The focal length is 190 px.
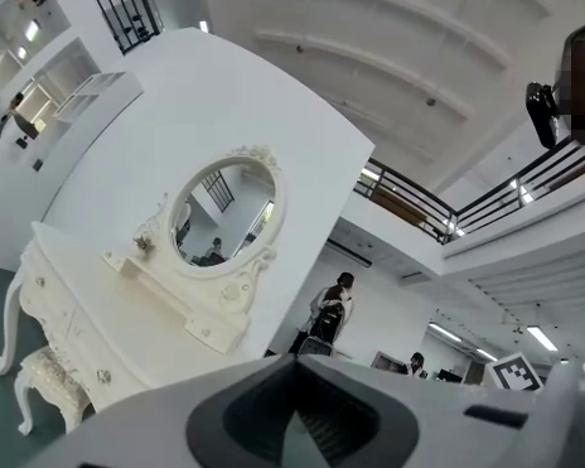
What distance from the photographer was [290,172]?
2.998 feet

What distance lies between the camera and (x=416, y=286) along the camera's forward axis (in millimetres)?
3254

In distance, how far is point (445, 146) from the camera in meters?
3.836

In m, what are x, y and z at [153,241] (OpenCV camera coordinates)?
(-0.641, 0.017, 0.772)

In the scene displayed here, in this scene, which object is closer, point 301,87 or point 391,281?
point 301,87

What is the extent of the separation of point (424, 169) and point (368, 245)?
3.193 meters

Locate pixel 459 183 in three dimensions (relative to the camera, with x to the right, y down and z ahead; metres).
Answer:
(3.852, -1.319, 3.610)

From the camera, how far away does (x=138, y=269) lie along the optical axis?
70.6cm

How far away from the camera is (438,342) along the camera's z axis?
362.6 centimetres

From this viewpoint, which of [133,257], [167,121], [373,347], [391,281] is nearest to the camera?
[133,257]

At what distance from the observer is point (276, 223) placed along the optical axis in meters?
0.809

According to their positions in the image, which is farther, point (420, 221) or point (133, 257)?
point (420, 221)

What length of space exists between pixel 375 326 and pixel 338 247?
171.8 cm

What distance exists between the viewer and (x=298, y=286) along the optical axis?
0.764 m

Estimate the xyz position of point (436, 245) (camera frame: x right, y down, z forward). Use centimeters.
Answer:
(227.4, 11.2, 258.6)

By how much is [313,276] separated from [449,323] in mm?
3659

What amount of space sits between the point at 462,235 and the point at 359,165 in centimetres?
262.8

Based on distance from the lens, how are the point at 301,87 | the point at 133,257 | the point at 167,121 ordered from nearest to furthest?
the point at 133,257, the point at 167,121, the point at 301,87

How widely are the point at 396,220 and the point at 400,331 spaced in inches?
92.00

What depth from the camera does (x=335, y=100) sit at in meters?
4.699

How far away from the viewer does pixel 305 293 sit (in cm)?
329.3

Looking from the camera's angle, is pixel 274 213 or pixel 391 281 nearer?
pixel 274 213

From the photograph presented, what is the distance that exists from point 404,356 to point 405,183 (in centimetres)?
342.2
